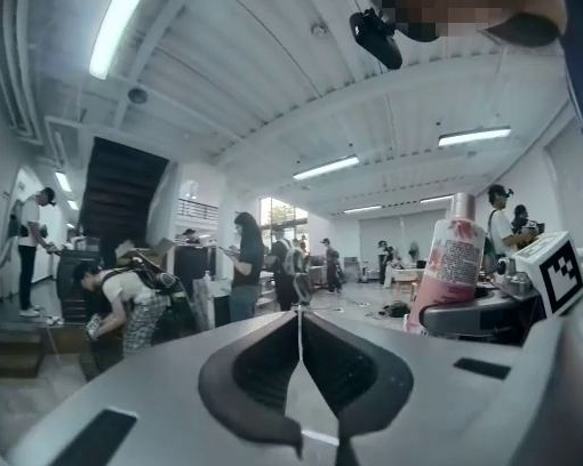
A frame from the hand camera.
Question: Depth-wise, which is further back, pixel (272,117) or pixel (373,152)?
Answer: pixel (373,152)

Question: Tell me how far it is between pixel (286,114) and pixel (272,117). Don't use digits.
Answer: twenty centimetres

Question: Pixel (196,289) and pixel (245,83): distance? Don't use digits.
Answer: two hundred eighty-four centimetres

